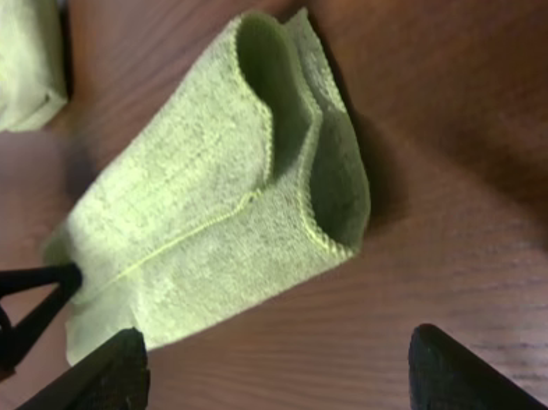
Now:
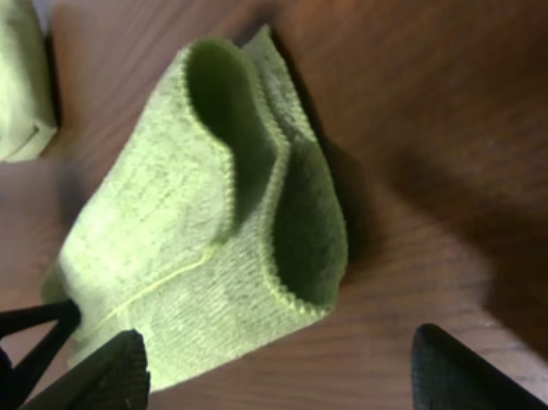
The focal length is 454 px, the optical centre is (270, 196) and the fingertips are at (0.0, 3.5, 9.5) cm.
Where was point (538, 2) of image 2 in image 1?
out of view
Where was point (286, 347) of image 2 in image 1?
[300, 297]
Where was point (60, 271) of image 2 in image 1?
[66, 234]
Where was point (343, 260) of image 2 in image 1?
[366, 213]
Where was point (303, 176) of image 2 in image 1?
[332, 142]
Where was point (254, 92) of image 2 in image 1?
[293, 65]
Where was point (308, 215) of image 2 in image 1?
[334, 176]
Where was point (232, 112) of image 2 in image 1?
[268, 82]
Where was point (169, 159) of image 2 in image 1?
[209, 119]
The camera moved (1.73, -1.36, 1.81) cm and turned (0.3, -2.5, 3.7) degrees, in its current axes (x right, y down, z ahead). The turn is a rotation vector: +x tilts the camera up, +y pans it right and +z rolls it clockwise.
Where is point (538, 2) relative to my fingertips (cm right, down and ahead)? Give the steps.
Same point in image 1: out of view, so can't triangulate
Depth ≈ 9.0 cm
Right of the camera = (x - centre x) · depth / focal length = (538 - 270) · 9.0 / 454 = 5.3 cm
Down from the camera = (y - centre y) · depth / focal length = (2 - 196) · 9.0 / 454 = -3.8 cm
Offset = (right, down, depth) - fingertips = (5.3, -3.8, 9.0) - (0.0, 3.5, 9.5) = (5.3, -7.3, -0.5) cm
Would closing now pinch that exact spot? no
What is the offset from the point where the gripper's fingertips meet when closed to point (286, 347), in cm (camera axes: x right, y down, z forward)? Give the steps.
Same point in image 1: (300, 297)
Lens distortion: small
With the camera's turn undone = (300, 297) rotated by (-0.3, 2.5, -3.7) degrees = (327, 297)
Disparity in y = 297 - 347 = -50 px
Pixels from centre = 297 - 196 = 101 px
Depth = (focal length · move down - pixels from centre · move ahead) / disparity = (454 · (-1.36) - 101 · 1.81) / (-50) = (-617.44 - 182.81) / (-50) = -800.25 / (-50) = 16.0 cm
Right of the camera = (x - centre x) · depth / focal length = (286 - 270) · 16.0 / 454 = 0.6 cm
Down from the camera = (y - centre y) · depth / focal length = (347 - 196) · 16.0 / 454 = 5.3 cm
Offset = (right, down, depth) - fingertips = (0.6, 5.3, 16.0) - (0.0, 3.5, 9.5) = (0.6, 1.8, 6.5) cm
Would closing now pinch that exact spot? no
